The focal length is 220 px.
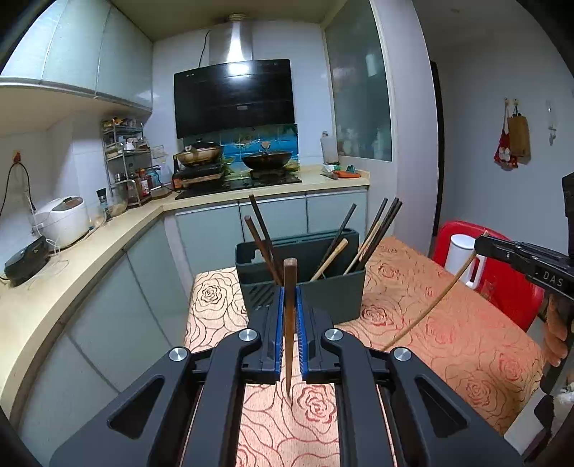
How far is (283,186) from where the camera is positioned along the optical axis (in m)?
1.167

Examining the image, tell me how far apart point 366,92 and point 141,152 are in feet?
4.920

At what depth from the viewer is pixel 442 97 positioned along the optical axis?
1.530m

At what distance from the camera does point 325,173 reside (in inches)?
58.63

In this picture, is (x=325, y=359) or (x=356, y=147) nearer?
(x=325, y=359)

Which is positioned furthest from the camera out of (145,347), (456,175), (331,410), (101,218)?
(456,175)

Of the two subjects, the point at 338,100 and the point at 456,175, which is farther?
the point at 456,175

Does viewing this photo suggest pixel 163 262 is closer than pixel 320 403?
No

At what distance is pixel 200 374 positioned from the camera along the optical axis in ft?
0.206

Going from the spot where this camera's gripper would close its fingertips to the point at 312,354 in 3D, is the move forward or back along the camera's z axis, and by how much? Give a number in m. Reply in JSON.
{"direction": "back", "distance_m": 0.059}

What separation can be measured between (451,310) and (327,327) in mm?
451

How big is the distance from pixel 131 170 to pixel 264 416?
4.919ft

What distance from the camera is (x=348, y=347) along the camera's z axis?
0.070m

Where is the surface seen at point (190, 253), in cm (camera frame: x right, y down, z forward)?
(-55.9, 8.5, 120.4)

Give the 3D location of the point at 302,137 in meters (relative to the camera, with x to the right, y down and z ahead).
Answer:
(0.121, -0.782, 1.582)

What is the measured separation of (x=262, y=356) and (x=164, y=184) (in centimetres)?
158.8

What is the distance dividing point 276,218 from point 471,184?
194.3 cm

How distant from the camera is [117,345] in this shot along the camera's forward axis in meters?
0.497

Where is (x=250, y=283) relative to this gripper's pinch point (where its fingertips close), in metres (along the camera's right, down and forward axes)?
(-0.053, 0.034, 0.196)

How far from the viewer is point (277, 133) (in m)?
1.544

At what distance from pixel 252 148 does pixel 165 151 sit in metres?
0.688

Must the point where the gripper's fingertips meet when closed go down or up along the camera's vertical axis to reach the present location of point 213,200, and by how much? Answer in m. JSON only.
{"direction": "up", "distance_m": 0.232}

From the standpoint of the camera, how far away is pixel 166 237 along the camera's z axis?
3.681 ft

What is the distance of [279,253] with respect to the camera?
0.357m

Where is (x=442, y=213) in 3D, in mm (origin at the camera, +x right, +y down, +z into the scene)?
(1777, -278, 2047)

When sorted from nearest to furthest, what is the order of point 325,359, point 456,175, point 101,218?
point 325,359
point 101,218
point 456,175

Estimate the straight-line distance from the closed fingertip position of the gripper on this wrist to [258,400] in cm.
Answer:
24.1
